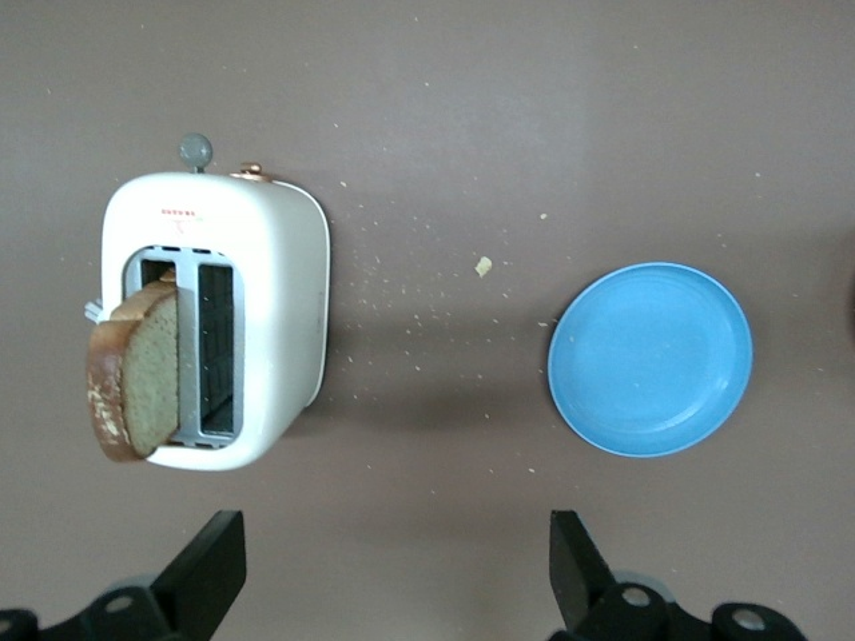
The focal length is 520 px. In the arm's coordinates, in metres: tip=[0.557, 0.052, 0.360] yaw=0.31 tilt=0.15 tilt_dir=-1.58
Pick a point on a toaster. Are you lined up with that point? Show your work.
Toaster: at (269, 307)
Where the gripper would land: (438, 304)
Gap right in the image ≈ -0.116 m
Gap up in the image ≈ 0.029 m
Image right, in the arm's axes = (cos(yaw), sin(yaw)) = (cos(0.31), sin(0.31)) = (0.952, 0.305)
Image up, in the arm's axes = (-sin(yaw), cos(yaw)) = (-0.305, 0.952)
Move = gap right × image right + gap up × image up = -0.116 × (0.952, 0.305) + 0.029 × (-0.305, 0.952) = (-0.119, -0.008) m
New position = tip + move = (0.557, 0.052) + (-0.119, -0.008) = (0.438, 0.044) m
Distance to move = √((-0.119)² + (-0.008)²) = 0.119 m
Lined up (within 0.02 m)? 0.119 ≥ 0.02, so no
